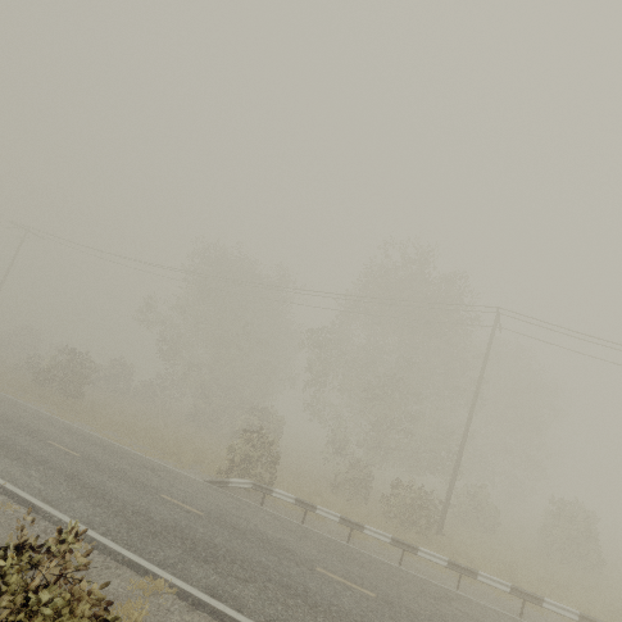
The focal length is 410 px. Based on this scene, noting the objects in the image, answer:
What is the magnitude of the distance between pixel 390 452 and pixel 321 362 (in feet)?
26.2

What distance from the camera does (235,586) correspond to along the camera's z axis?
29.0 feet

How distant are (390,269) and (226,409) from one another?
58.8ft

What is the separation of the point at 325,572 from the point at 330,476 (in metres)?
15.5

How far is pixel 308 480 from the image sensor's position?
78.9ft

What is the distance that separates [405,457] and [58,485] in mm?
23595

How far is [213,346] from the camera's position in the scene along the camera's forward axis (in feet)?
111

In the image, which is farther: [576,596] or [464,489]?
[464,489]

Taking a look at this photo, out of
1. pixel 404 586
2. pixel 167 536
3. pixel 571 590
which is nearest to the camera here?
pixel 167 536

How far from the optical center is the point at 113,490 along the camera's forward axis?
1269cm

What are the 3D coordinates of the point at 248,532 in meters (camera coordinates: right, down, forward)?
(-1.91, 6.91, 12.17)

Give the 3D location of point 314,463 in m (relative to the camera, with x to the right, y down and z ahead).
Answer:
(0.37, 12.07, 30.93)

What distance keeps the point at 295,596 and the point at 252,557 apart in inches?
75.3

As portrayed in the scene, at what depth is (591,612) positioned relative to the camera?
14.0 meters

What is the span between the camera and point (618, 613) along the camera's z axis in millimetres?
14519

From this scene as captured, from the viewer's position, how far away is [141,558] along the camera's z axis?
29.9 feet

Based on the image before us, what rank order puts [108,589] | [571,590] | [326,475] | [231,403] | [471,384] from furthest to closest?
[231,403]
[471,384]
[326,475]
[571,590]
[108,589]

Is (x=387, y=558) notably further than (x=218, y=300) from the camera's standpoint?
No

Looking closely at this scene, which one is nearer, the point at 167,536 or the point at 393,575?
the point at 167,536

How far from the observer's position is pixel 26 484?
1156 centimetres

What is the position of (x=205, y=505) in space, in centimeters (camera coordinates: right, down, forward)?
(-355, 673, 1362)

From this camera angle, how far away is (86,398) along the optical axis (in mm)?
30603
